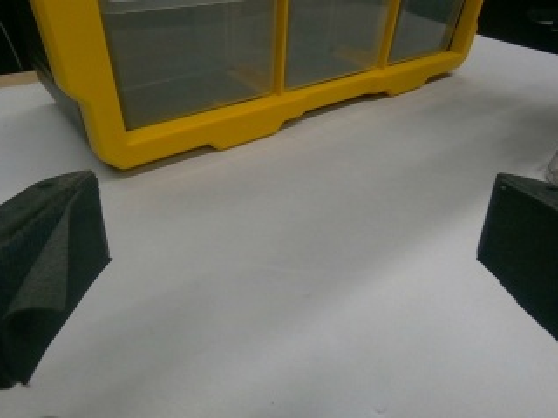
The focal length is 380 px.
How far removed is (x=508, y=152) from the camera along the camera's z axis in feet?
0.955

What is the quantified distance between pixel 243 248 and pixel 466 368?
0.110 metres

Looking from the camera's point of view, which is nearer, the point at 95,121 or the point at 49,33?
the point at 49,33

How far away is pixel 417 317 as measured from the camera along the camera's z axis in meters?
0.165

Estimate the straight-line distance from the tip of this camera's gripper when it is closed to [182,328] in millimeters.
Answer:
82

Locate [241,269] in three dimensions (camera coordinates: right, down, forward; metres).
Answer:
(-0.018, 0.029, 0.181)

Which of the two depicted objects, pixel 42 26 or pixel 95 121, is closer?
pixel 42 26

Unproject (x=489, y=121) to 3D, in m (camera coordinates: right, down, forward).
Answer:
(0.186, -0.078, 0.336)

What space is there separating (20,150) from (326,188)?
0.207m

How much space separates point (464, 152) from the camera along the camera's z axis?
0.942 feet

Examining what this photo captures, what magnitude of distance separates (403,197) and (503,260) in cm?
15.5

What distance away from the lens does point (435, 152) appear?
11.20 inches

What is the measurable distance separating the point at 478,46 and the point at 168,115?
0.489 metres

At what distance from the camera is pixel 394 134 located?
30.3 cm

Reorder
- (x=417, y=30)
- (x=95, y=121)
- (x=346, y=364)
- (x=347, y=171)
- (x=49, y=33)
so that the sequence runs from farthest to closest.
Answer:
1. (x=417, y=30)
2. (x=347, y=171)
3. (x=95, y=121)
4. (x=49, y=33)
5. (x=346, y=364)

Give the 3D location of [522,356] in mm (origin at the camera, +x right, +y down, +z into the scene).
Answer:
(98, 60, 153)

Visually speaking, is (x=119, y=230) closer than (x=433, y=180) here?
Yes

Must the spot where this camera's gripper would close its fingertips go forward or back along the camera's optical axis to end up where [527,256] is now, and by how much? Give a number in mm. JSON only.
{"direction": "back", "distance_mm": 30}

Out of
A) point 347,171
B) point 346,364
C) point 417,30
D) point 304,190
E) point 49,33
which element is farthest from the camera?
point 417,30

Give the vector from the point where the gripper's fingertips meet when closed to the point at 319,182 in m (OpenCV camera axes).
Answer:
(0.023, -0.013, 0.136)

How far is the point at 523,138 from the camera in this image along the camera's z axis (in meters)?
0.313

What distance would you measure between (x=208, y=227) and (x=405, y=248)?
0.105 meters

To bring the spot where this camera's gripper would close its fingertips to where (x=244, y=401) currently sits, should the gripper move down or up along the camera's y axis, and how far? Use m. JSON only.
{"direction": "down", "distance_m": 0.072}

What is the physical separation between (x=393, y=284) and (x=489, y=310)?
43mm

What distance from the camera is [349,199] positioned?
0.756 ft

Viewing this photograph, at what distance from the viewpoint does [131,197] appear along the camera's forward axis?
0.716 ft

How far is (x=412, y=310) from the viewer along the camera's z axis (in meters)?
0.168
